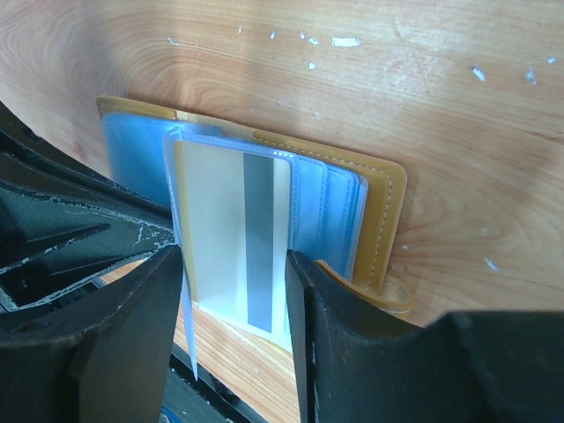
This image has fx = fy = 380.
Please report how much more distance separates the camera from the pale card at [231, 203] than from the point at [422, 288].
Answer:
about 2.1 cm
Please report how much more distance separates the camera from the point at [112, 18] than from the point at [341, 351].
Answer:
about 10.8 cm
Please report how much more distance separates the camera from the point at [184, 280] than from the point at [528, 251].
Answer:
about 7.6 cm
Please report how much more distance separates the camera from the point at [174, 219] than from the point at [223, 76].
Answer:
about 2.4 cm
Give an estimate of the distance between the pale card at [231, 203] and the point at [422, 288].
Answer:
about 7.7 cm
Estimate how far the point at [528, 251] lies from the point at [174, 219] in the physical scene.
Answer:
about 13.2 cm
